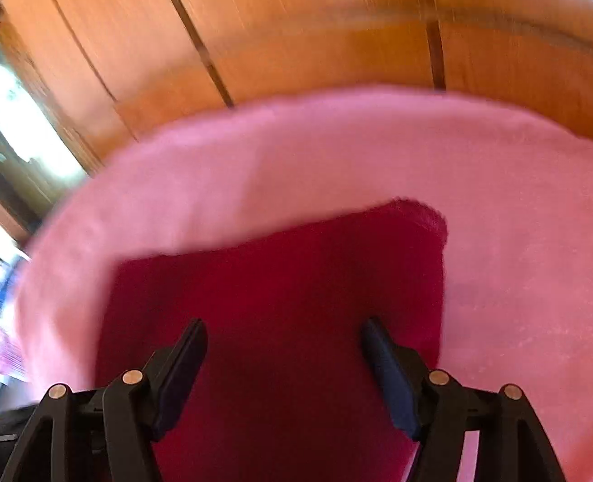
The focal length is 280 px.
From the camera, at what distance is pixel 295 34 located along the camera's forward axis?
346mm

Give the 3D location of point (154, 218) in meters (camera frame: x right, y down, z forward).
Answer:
(-0.176, -0.030, 0.317)

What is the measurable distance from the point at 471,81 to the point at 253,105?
1.156 ft

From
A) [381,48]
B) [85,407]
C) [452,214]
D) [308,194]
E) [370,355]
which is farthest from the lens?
[381,48]

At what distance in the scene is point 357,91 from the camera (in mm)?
353

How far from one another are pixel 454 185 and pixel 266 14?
0.371m

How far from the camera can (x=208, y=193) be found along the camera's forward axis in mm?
308

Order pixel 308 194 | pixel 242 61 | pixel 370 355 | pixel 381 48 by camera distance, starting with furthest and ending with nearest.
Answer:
pixel 242 61 → pixel 381 48 → pixel 308 194 → pixel 370 355

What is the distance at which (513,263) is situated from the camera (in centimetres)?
14.2

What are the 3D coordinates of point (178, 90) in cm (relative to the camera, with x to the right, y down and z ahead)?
(-25.2, -33.3, 51.5)

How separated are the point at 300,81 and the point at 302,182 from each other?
25.6 centimetres

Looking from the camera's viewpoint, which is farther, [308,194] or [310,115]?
[310,115]

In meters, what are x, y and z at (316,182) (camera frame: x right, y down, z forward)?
(0.019, -0.054, 0.258)

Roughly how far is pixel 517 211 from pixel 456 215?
0.054 meters

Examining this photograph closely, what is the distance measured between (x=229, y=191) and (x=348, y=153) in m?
0.132

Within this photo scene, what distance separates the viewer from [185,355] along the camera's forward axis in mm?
95

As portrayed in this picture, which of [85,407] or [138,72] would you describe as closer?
[85,407]

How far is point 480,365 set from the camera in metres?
0.116

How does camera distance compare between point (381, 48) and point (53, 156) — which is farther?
point (53, 156)

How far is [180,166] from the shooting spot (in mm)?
383

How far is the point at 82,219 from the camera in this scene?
0.434 m

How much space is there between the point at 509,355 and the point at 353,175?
0.194 m

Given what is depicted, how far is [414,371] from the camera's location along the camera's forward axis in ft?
0.265
